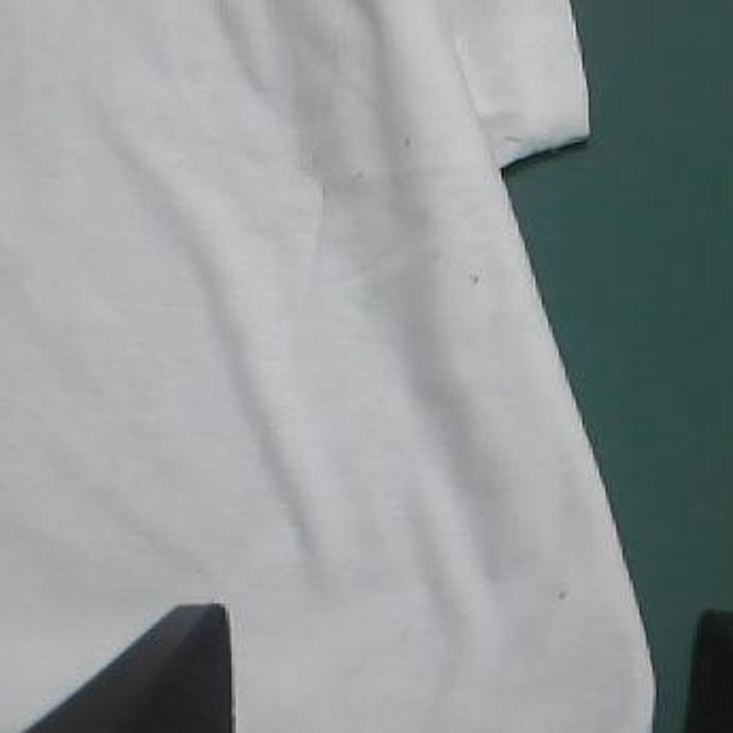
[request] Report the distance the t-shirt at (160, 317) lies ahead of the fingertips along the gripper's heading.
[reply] 26.0 centimetres
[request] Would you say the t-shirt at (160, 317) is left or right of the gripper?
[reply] Left
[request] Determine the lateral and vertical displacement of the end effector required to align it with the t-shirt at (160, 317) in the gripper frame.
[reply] 10.5 centimetres left and 3.0 centimetres down
